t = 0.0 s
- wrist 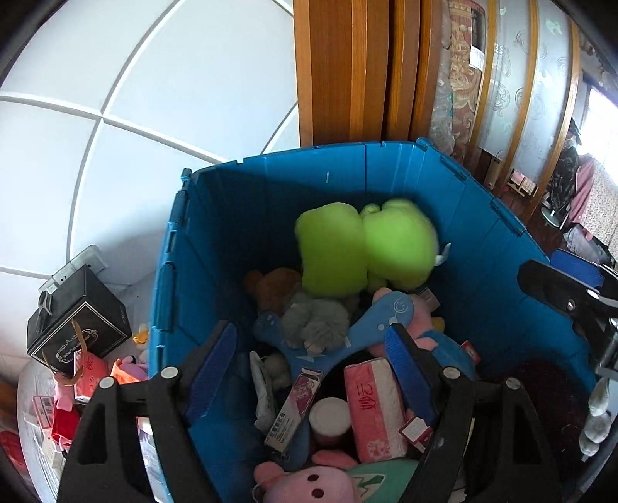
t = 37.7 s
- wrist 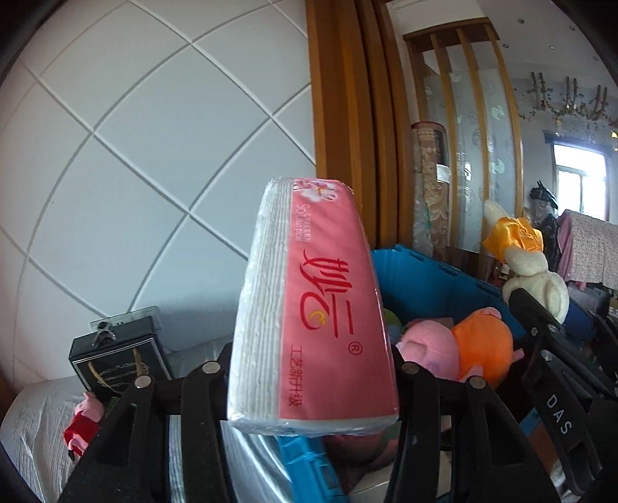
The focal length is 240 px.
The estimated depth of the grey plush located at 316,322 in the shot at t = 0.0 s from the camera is 280 mm.
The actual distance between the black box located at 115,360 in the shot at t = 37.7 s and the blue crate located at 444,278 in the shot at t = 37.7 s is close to 792 mm.
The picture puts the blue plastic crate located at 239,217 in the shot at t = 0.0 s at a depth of 365 mm.
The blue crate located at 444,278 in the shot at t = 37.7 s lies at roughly 456 mm from the camera.
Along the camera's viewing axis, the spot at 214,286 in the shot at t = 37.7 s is 708 mm out.
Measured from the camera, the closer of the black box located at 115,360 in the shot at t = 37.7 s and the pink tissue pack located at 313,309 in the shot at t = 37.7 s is the pink tissue pack.
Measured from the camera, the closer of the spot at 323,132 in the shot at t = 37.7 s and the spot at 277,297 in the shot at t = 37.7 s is the spot at 277,297 in the shot at t = 37.7 s.
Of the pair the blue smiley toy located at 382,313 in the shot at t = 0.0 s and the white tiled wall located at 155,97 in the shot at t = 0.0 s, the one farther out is the white tiled wall.
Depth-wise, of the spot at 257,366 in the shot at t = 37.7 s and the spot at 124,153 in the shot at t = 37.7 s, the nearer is the spot at 257,366 in the shot at t = 37.7 s.
